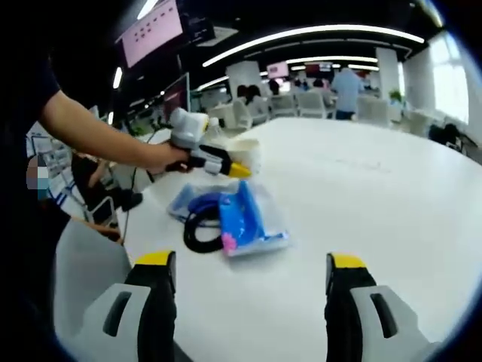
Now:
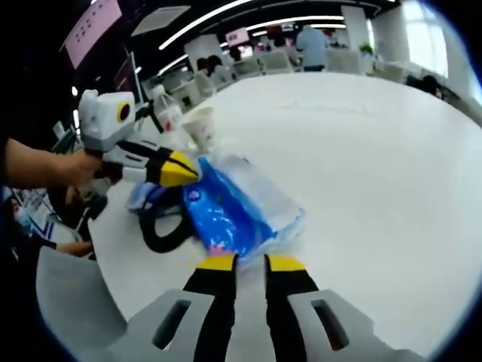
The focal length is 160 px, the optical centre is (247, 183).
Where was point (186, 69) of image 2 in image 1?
[224, 90]
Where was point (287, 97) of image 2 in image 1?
[316, 147]
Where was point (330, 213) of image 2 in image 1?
[331, 246]
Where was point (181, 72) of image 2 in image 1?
[219, 93]
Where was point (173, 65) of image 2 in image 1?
[213, 84]
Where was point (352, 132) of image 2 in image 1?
[362, 187]
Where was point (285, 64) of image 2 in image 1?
[319, 105]
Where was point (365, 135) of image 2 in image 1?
[372, 191]
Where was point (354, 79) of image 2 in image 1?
[379, 133]
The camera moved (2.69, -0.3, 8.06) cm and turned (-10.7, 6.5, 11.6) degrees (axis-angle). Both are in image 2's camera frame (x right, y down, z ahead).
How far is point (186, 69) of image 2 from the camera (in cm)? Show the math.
In image 1: (224, 90)
Lens distortion: too large to triangulate
Estimated depth ≈ 380.1 cm
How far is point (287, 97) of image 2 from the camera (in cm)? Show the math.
In image 1: (316, 147)
Lens distortion: too large to triangulate
Estimated depth ≈ 45.0 cm
